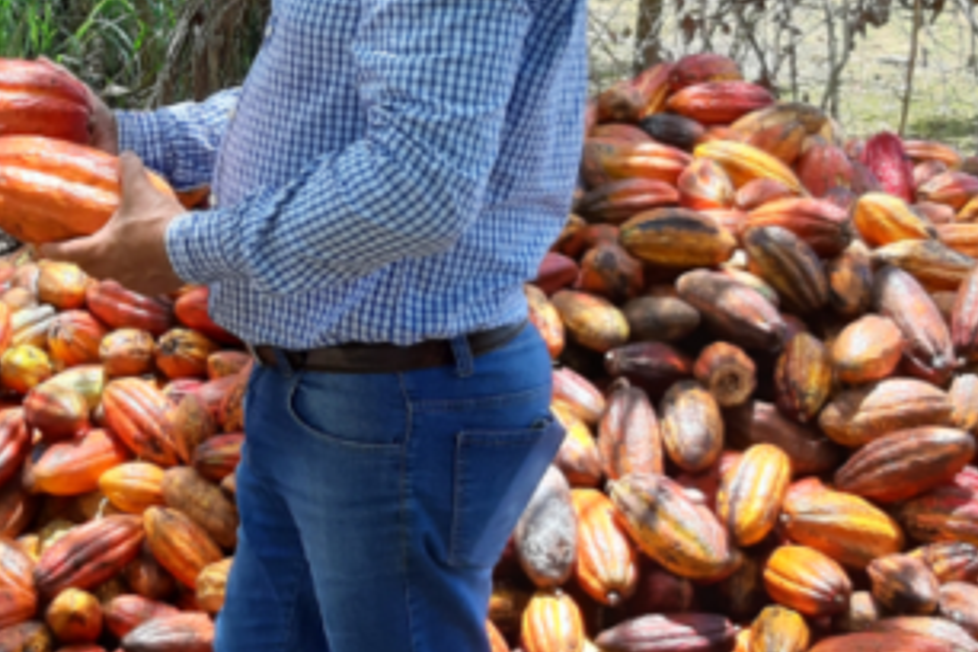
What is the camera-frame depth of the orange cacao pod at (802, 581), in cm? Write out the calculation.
Edges: (763, 562), (849, 598)
Physical span parallel to the image plane: about 14.3 cm
Apparent span = sqrt((849 - 763)^2 + (598 - 562)^2) = 93 px
Focal length: about 1780 px
Distance from the camera = focal length * physical span / apparent span = 1780 * 14.3 / 93 = 273.7 cm
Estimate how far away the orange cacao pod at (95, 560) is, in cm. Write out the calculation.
Edges: (33, 575), (143, 532)
Physical span parallel to the image plane: about 20.3 cm
Apparent span = sqrt((143 - 33)^2 + (575 - 532)^2) = 118 px
Distance from the camera = focal length * physical span / apparent span = 1780 * 20.3 / 118 = 306.2 cm
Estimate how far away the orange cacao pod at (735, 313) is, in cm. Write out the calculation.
Edges: (685, 272), (780, 350)
Physical span parallel to the image plane: about 21.2 cm
Apparent span = sqrt((780 - 685)^2 + (350 - 272)^2) = 123 px
Distance from the camera = focal length * physical span / apparent span = 1780 * 21.2 / 123 = 306.8 cm
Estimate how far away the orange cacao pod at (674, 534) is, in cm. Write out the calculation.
Edges: (627, 474), (717, 580)
Physical span parallel to the image plane: about 21.7 cm
Apparent span = sqrt((717 - 627)^2 + (580 - 474)^2) = 139 px
Distance from the camera = focal length * physical span / apparent span = 1780 * 21.7 / 139 = 277.9 cm
